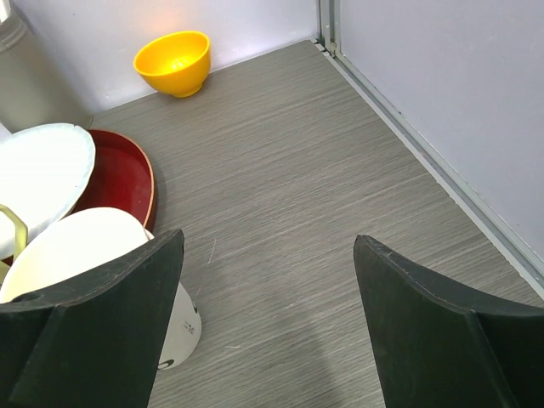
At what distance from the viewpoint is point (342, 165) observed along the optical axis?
369 mm

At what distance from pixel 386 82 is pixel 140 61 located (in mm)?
346

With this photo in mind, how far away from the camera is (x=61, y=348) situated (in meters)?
0.065

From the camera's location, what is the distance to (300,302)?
285mm

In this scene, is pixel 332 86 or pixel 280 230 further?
pixel 332 86

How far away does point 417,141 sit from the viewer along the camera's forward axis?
0.398 meters

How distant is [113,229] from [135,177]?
0.222 metres

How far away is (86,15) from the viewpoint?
45.2cm

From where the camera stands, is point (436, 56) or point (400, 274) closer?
point (400, 274)

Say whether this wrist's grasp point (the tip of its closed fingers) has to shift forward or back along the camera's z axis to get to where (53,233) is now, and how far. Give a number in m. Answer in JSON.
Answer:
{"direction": "forward", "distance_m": 0.059}

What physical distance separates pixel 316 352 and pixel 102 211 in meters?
0.188

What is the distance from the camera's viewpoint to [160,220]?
1.193 feet

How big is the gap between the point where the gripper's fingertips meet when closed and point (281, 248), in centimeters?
17.2

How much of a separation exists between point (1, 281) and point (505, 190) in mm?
444

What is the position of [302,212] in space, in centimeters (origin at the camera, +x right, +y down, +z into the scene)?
(2.9, 1.0, 34.0)

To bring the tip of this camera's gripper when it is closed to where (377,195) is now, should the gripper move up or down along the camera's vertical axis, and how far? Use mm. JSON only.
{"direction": "up", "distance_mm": 27}

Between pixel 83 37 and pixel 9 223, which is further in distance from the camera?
pixel 83 37

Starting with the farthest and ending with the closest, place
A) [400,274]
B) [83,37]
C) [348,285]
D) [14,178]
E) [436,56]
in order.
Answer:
[83,37], [14,178], [436,56], [348,285], [400,274]

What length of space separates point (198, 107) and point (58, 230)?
12.18 inches

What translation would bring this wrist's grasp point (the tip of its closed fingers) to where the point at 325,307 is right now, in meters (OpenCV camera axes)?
(0.046, 0.069, 0.130)

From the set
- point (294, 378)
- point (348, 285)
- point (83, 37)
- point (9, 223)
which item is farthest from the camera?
point (83, 37)

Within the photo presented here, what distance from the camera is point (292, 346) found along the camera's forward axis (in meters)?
0.265

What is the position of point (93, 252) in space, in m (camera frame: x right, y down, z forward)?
(-0.106, 0.029, 0.194)

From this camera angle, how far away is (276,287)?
0.297 metres

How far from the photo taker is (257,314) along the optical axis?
0.937ft

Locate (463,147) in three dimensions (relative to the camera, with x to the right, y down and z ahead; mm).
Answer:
(191, -56, 332)

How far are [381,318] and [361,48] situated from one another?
0.437 m
